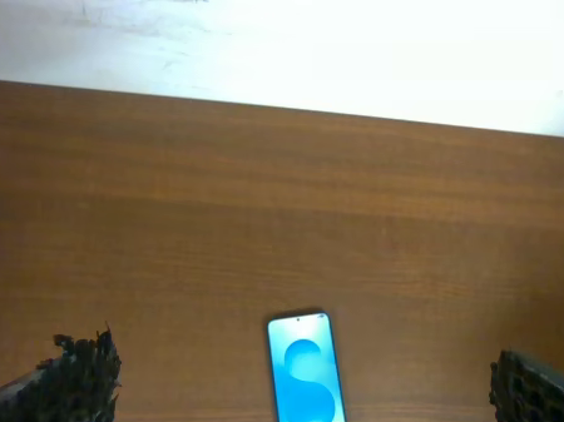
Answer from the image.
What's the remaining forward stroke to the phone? 24.5 cm
